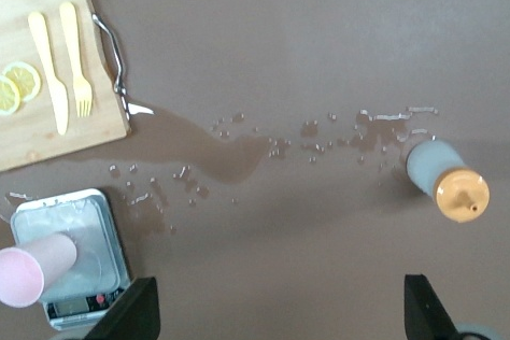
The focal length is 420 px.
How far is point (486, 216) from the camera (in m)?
0.58
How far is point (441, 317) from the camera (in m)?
0.12
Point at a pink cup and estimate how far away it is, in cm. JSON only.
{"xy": [22, 270], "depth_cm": 51.4}
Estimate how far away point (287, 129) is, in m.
0.59
